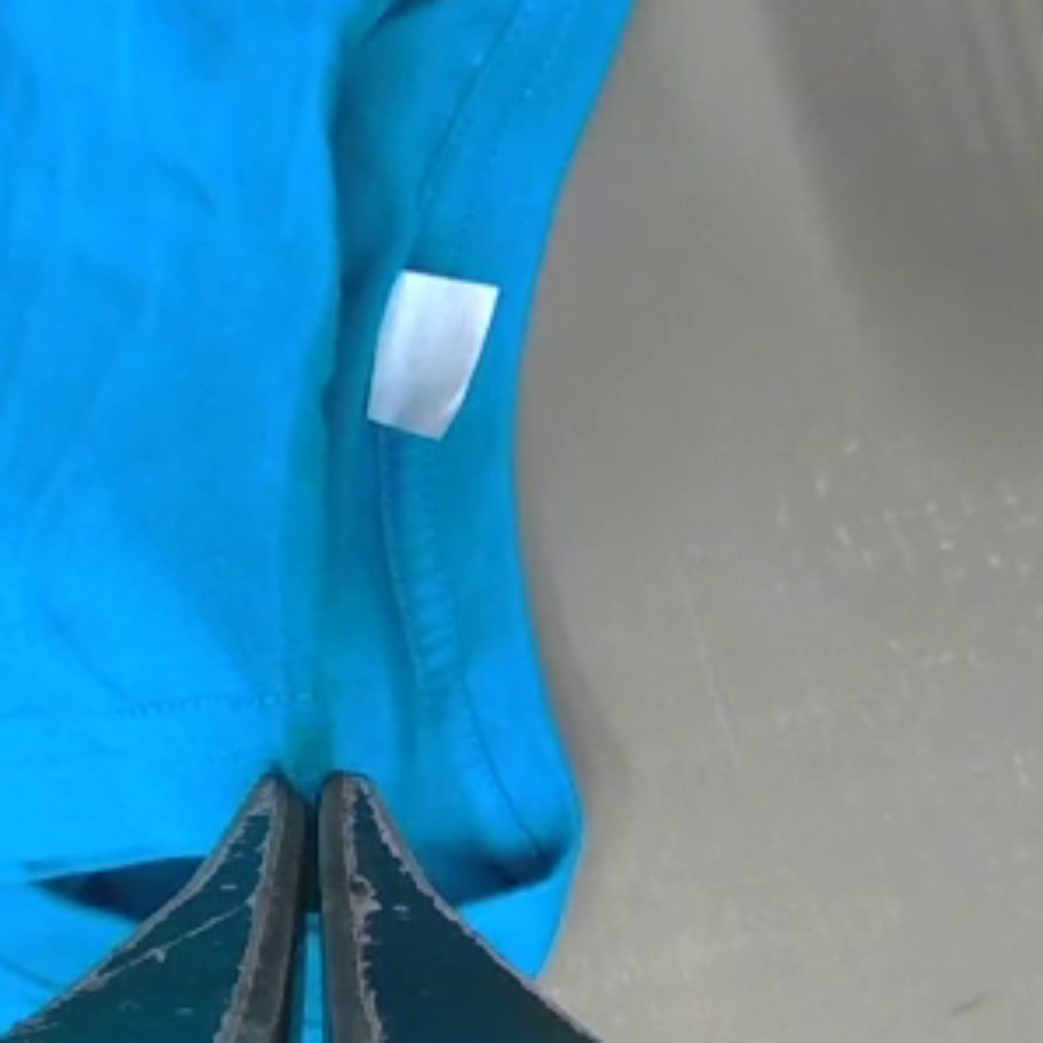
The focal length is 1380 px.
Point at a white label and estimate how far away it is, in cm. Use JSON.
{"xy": [439, 316], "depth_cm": 22.3}
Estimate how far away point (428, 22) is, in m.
0.22
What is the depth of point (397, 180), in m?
0.22
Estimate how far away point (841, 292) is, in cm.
22.0
